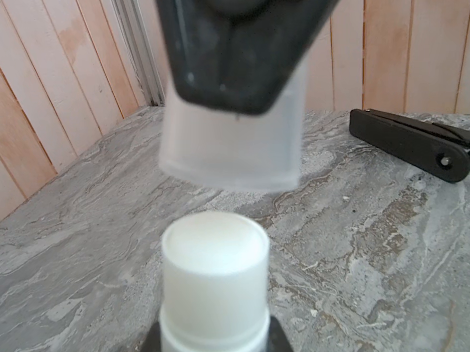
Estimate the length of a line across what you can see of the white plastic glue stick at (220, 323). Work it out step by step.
Real size ≈ 2.4 cm
Edges: (159, 323), (269, 323)
Apparent size = 269 - 159 = 110 px
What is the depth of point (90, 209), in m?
0.474
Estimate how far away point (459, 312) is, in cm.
26.1
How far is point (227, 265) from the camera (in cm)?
6.6
